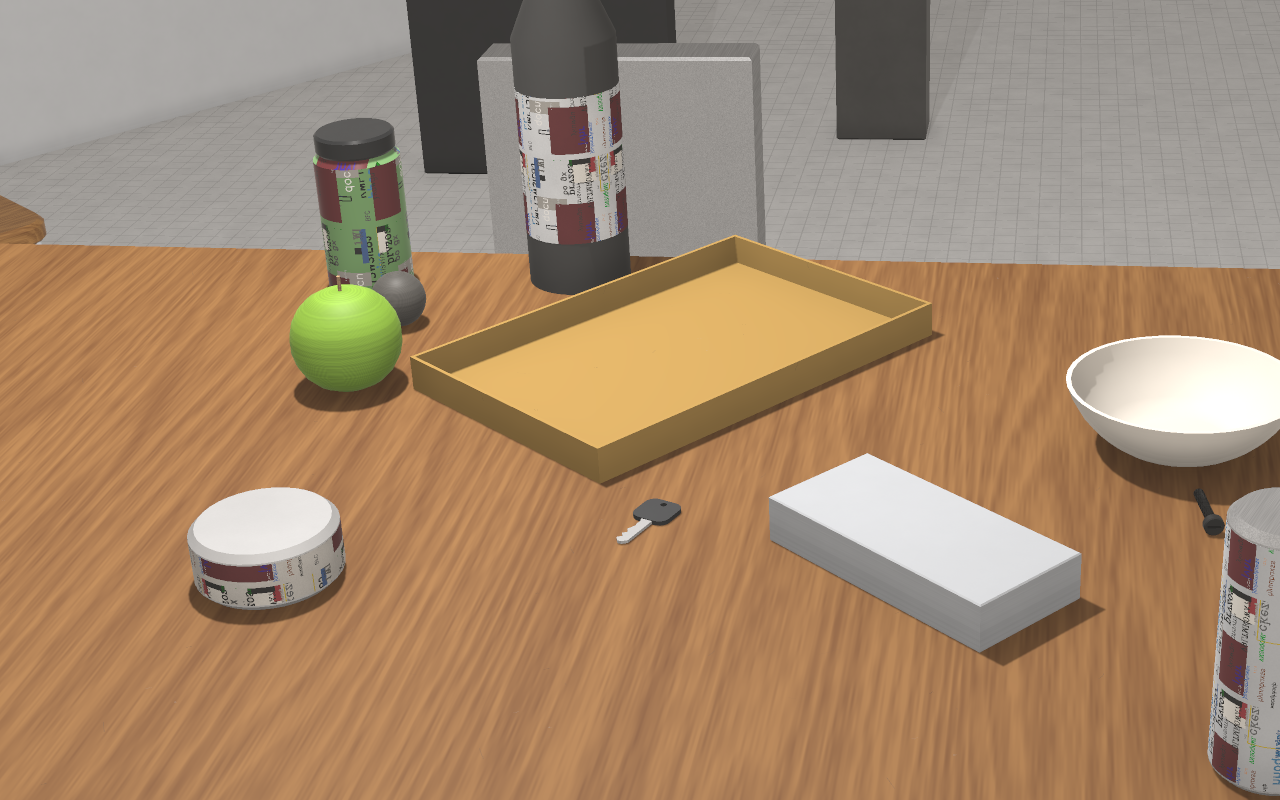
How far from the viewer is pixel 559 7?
1.402m

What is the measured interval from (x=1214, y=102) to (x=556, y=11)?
3.101 meters

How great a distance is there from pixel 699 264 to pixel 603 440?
0.894ft

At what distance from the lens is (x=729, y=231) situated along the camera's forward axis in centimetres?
250.2

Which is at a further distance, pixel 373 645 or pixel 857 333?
pixel 857 333

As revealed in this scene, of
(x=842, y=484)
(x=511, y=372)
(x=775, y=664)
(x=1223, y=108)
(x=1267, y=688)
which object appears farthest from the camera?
(x=1223, y=108)

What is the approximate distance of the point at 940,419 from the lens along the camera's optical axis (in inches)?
49.83

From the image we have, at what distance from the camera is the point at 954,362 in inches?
52.78

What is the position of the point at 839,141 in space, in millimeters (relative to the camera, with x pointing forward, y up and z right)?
(4121, 530, 409)

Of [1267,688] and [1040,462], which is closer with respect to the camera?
[1267,688]

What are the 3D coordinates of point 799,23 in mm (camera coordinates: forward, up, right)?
(4951, 928, 393)

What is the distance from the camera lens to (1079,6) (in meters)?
4.947

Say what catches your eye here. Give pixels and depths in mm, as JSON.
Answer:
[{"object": "bowl", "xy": [1178, 398], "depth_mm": 1252}, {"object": "bolt", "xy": [1210, 518], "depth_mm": 1113}]

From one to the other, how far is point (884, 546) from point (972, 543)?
0.153 feet

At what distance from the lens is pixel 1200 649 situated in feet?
3.334

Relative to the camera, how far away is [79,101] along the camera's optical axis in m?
4.365

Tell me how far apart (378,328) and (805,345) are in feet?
0.951

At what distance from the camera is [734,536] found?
1147mm
